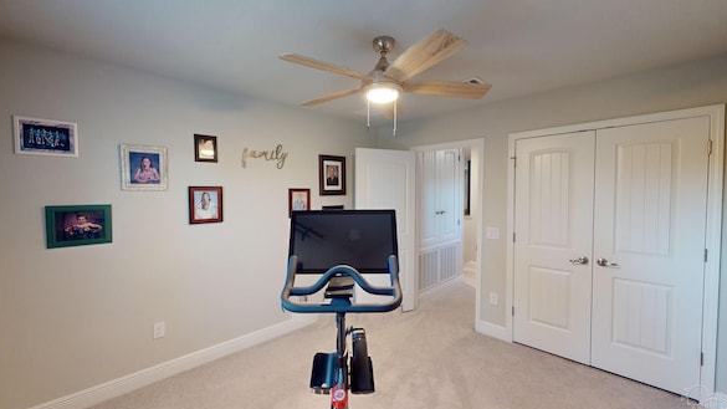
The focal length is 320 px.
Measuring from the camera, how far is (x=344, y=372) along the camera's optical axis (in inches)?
49.6

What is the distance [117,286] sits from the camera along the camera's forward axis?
2271mm

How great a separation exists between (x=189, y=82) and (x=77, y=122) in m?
0.84

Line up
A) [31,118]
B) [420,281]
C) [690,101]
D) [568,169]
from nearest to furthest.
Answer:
[31,118] → [690,101] → [568,169] → [420,281]

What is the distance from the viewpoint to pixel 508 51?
2092 mm

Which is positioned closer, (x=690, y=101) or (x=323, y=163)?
(x=690, y=101)

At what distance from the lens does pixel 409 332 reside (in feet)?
11.1

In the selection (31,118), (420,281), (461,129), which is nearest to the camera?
(31,118)

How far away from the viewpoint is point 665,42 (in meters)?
2.01

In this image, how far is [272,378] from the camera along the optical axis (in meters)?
2.49

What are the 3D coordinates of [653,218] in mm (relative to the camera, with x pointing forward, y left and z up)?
(2477, -2158, -102)

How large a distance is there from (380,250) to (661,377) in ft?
8.68

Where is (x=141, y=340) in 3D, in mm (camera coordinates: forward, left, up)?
(2390, 1696, -1031)

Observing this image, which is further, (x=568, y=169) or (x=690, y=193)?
(x=568, y=169)

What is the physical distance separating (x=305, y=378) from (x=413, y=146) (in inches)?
110

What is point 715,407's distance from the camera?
7.35 feet

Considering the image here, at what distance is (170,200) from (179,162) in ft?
1.06

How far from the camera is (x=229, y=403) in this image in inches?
86.4

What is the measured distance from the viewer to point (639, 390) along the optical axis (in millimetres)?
2449

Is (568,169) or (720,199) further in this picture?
(568,169)

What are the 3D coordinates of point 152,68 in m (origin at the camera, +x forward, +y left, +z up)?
(2.32, 1.56, 1.00)

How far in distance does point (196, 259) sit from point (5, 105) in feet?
5.04

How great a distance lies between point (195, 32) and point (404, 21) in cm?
118
